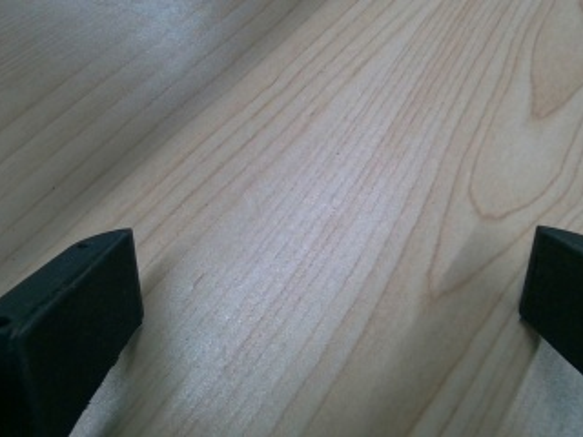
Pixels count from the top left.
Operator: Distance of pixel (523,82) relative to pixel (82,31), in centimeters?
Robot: That's roughly 15.8 centimeters.
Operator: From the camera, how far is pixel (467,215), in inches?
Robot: Maybe 4.3 inches.
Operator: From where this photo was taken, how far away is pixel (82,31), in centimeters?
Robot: 14.6 centimeters, roughly.
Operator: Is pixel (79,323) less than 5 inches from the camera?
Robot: Yes.
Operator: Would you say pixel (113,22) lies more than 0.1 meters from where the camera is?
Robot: Yes.
